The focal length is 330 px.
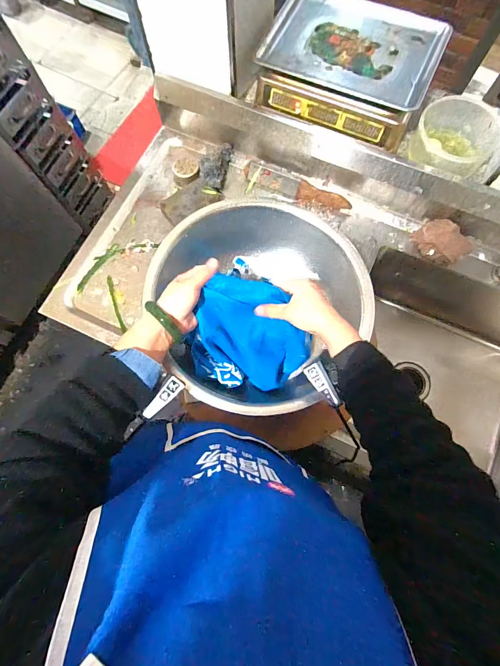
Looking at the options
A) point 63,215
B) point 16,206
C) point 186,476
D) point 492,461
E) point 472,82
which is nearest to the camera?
point 186,476

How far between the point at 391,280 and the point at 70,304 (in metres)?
0.835

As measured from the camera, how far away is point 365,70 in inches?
25.48

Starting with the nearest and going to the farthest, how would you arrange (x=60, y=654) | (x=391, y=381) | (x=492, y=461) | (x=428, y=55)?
1. (x=60, y=654)
2. (x=391, y=381)
3. (x=428, y=55)
4. (x=492, y=461)

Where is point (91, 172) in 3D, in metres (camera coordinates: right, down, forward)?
(-0.722, -0.732, 1.486)

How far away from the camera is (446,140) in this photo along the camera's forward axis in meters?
0.715

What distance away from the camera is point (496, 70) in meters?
1.583

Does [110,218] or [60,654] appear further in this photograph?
[110,218]

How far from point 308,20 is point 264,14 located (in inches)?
3.66

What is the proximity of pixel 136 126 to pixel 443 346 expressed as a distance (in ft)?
6.568

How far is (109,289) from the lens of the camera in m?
0.732

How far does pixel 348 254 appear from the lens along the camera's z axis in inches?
22.80

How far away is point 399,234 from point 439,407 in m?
0.493

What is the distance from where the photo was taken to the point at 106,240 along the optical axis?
76.1 cm

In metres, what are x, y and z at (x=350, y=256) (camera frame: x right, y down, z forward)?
(0.178, -0.135, 0.578)

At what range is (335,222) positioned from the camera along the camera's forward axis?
0.774m

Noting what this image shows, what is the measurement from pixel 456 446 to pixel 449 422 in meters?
0.656

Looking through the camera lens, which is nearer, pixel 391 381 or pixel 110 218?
pixel 391 381

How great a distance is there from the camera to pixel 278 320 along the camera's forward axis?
52.2cm

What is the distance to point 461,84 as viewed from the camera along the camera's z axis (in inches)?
51.90

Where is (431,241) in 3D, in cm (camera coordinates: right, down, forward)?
(39.7, -19.9, 71.5)

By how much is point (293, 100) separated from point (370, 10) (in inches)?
10.16

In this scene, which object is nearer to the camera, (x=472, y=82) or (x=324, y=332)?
(x=324, y=332)
